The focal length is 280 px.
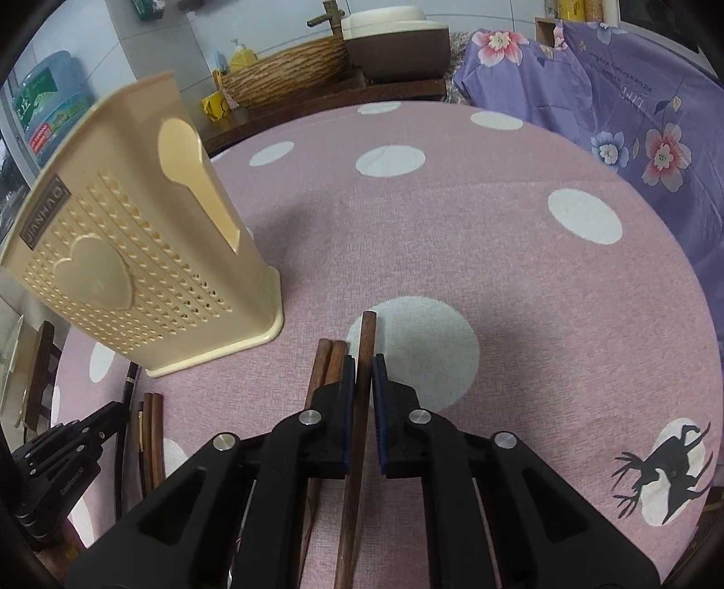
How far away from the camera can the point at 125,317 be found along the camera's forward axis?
115mm

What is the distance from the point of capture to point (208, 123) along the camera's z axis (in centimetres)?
77.4

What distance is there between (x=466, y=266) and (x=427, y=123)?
241 mm

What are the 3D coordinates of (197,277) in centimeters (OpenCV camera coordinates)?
(-7.7, -0.7, 11.4)

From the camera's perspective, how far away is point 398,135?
0.953 ft

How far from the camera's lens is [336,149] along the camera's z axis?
0.988 ft

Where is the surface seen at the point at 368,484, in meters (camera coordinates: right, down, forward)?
(0.003, 0.088, 0.106)

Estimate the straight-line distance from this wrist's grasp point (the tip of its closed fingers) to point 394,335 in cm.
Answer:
2.8

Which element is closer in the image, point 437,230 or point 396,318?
point 396,318

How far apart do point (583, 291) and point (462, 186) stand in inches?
5.05

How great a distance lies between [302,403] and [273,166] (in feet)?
0.971

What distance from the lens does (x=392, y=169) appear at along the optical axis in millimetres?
245

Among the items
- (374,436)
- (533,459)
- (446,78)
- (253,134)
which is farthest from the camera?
(253,134)

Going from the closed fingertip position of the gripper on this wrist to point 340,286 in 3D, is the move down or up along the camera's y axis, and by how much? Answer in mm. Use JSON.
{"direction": "up", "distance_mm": 41}

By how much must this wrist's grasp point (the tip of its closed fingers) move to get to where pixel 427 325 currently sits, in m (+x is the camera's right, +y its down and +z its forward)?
(0.034, -0.018, 0.018)

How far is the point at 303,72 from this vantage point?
1.647 ft

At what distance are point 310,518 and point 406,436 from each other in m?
0.080

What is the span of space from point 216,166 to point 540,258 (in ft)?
1.578

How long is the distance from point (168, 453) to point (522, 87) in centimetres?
76.3

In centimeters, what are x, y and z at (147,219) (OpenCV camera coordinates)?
(-8.3, -2.8, 8.1)

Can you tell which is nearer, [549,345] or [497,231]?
[549,345]

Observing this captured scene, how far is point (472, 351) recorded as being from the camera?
132mm

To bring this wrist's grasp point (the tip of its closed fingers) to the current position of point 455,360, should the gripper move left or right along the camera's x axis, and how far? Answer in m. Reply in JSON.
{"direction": "right", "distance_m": 0.045}

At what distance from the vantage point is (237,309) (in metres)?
0.139

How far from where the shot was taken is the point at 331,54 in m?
0.497

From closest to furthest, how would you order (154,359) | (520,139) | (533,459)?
(533,459) → (154,359) → (520,139)

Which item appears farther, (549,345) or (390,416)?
(549,345)
